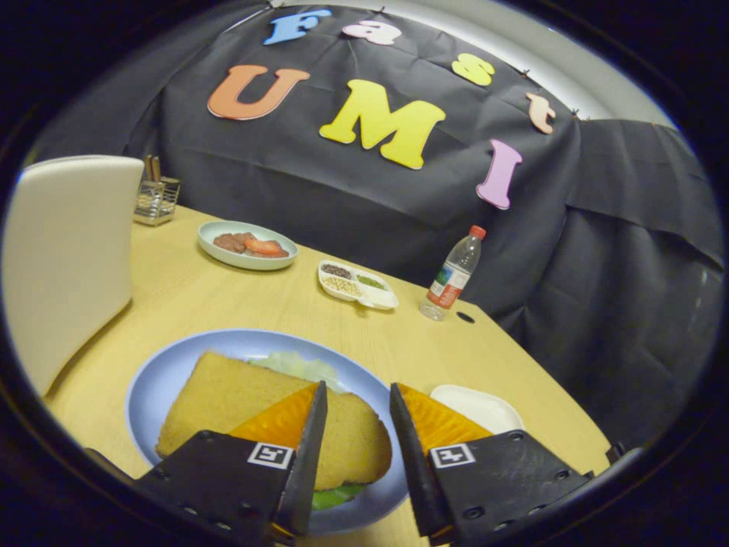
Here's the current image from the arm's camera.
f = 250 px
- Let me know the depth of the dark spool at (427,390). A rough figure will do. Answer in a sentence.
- I can't tell, because I don't see any dark spool.
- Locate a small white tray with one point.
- (481,406)
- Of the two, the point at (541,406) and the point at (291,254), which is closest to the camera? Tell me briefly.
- the point at (541,406)
